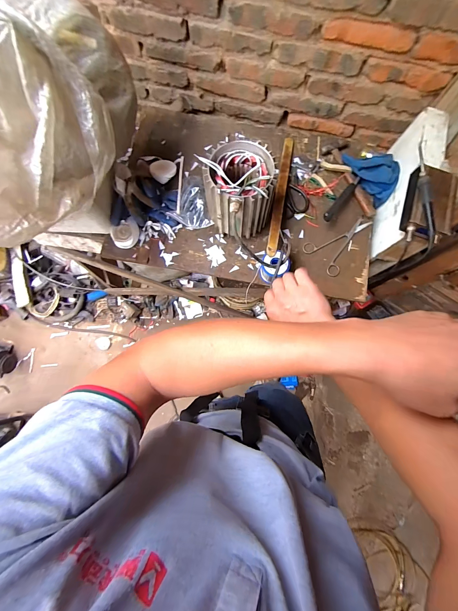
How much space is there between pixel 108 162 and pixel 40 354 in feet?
4.244

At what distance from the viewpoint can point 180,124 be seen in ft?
2.352

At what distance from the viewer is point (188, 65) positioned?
75.3cm

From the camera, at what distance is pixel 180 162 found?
2.291 ft

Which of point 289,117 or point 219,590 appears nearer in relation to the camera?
point 219,590

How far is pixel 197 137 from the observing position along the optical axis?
2.411 feet

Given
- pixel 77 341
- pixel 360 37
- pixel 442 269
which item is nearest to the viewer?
pixel 360 37

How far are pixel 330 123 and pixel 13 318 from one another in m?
1.711

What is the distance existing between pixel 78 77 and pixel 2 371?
1.329m

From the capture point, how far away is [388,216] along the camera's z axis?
2.132 ft

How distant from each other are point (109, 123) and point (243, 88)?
0.560 meters

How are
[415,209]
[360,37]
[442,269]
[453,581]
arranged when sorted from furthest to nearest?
[442,269] > [360,37] > [415,209] > [453,581]

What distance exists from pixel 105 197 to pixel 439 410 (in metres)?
0.661

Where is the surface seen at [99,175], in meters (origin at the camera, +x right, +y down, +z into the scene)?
(-0.215, -0.217, 0.441)

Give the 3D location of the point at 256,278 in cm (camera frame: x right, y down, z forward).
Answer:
(6.9, -6.8, 65.4)

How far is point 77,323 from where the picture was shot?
4.665 ft

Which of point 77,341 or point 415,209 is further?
point 77,341

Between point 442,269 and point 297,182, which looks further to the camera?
point 442,269

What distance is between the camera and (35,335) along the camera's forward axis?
4.626 ft

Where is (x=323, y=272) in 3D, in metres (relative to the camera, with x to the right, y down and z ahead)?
(0.229, -0.080, 0.645)

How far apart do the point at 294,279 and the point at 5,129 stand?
452mm

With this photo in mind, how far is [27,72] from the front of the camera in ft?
1.061

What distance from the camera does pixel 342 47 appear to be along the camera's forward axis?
0.644 m
